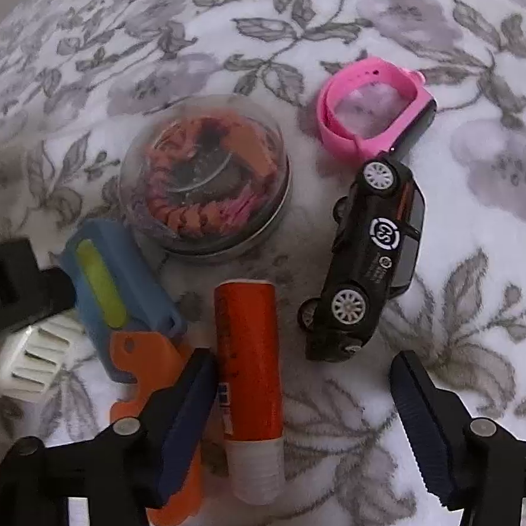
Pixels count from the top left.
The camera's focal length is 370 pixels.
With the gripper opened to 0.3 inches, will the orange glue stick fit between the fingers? no
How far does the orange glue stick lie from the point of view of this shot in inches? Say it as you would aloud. four inches
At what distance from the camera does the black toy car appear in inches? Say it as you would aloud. four inches
